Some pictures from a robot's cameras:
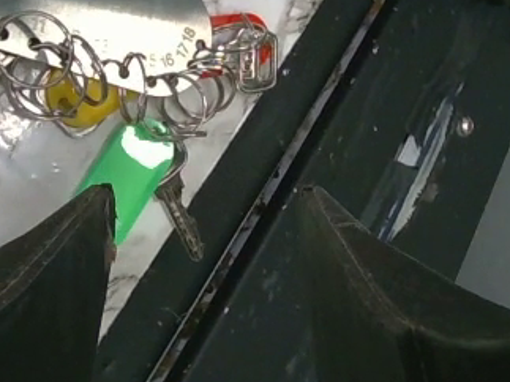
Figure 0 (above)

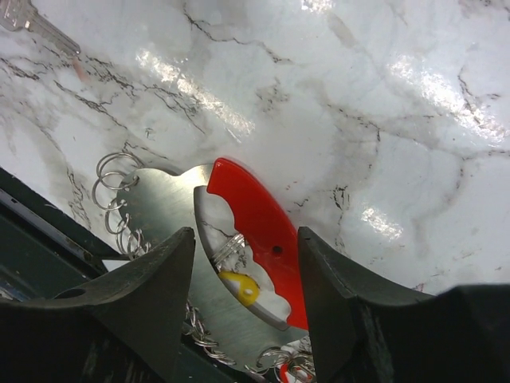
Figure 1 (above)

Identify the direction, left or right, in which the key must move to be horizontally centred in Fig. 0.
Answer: right
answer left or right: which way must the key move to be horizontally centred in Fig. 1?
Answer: right
